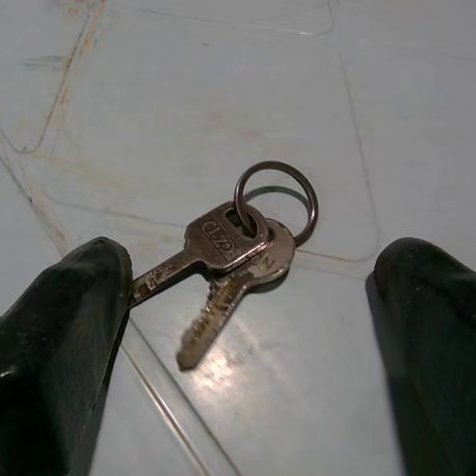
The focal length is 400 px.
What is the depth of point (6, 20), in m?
0.17
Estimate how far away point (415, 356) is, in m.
0.08
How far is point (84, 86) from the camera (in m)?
0.15
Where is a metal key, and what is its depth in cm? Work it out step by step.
Pixel: (271, 263)
Opposite edges: (176, 357), (289, 232)
Apparent size = √((289 - 176)² + (357 - 232)²) = 169 px
Real size ≈ 4.4 cm
Depth = focal length · real size / apparent size = 400 · 4.4 / 169 = 10.4 cm
